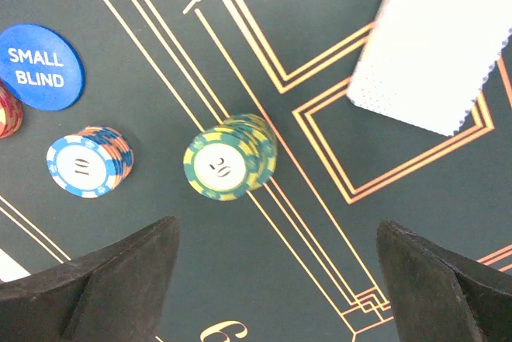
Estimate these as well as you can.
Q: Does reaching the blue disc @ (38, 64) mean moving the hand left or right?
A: Left, I think.
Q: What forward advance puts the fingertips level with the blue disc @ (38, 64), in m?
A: 0.096 m or so.
